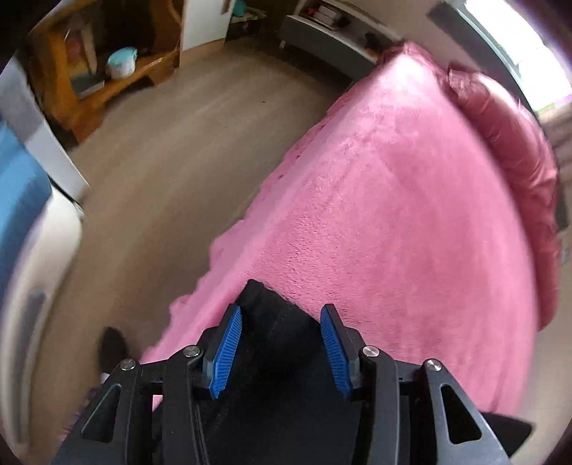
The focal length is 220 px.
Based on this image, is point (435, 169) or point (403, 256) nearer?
point (403, 256)

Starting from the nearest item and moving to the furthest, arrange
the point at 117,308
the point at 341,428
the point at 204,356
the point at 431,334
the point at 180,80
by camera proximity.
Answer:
the point at 204,356 < the point at 341,428 < the point at 431,334 < the point at 117,308 < the point at 180,80

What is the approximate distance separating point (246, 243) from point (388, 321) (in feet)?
0.385

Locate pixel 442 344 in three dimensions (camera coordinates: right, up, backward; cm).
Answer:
(15.2, -10.4, -15.1)

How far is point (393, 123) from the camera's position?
22.7 cm

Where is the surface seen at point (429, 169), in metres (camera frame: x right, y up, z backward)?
(0.174, 0.080, -0.218)

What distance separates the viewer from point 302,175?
0.571 ft

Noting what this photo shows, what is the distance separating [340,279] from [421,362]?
0.113 metres

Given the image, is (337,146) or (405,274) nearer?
(405,274)

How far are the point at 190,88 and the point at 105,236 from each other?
644 millimetres

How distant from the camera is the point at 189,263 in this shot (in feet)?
1.710

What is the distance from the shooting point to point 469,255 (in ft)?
0.662

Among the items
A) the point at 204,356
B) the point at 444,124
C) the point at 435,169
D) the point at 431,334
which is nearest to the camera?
the point at 204,356

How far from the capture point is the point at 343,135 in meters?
0.199

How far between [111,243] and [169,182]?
0.789 ft

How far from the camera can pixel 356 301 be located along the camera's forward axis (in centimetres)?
13.9

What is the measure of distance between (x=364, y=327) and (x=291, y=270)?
0.214 ft

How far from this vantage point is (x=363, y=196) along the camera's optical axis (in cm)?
17.0

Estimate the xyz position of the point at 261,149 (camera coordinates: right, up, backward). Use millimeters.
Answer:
(-78, 276, -694)

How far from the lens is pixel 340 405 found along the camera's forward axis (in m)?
0.112

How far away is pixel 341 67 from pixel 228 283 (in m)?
1.181

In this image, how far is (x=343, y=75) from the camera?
3.034ft

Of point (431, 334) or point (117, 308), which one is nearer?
point (431, 334)
